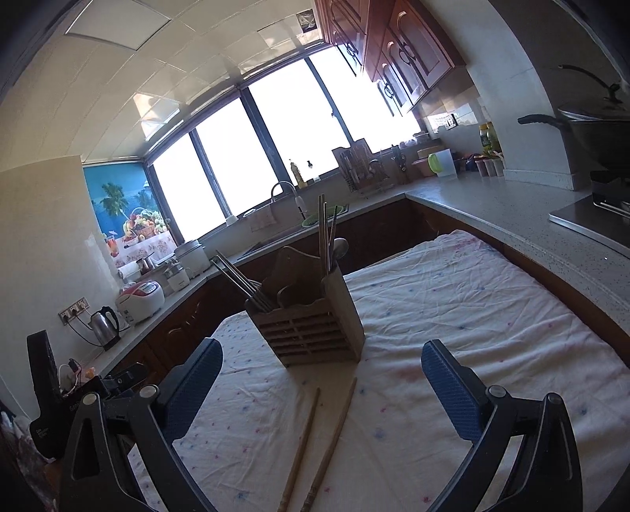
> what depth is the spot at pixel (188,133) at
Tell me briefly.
Roughly 1.91 m.
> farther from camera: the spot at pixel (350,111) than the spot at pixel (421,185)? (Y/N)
Y
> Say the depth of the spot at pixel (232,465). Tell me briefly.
Roughly 0.23 m.
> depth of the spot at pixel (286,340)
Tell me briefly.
Roughly 0.37 m.
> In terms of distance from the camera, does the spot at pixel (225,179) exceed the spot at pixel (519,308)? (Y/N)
Y
